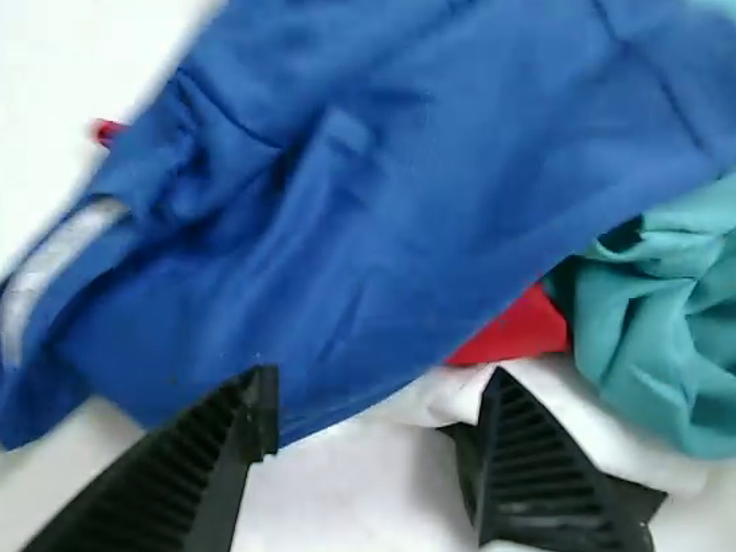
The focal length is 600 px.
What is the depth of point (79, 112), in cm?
29.4
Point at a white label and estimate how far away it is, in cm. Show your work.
Location: (69, 241)
Endpoints: (0, 342), (101, 199)
Size in the image = √((101 − 0)² + (342 − 199)²) = 175 px
Actual size ≈ 7.0 cm
Distance from the camera = focal length × actual size / size in the image = 600 × 7.0 / 175 = 24.0 cm
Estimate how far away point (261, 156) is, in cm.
20.8
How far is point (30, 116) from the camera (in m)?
0.300
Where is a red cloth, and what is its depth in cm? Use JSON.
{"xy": [531, 328], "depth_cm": 19.5}
